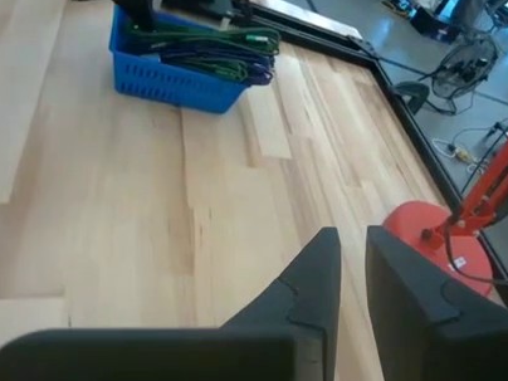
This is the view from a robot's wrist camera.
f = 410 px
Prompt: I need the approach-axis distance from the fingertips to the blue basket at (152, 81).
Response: 34.5 centimetres

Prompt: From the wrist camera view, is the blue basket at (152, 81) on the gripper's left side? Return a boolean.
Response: true

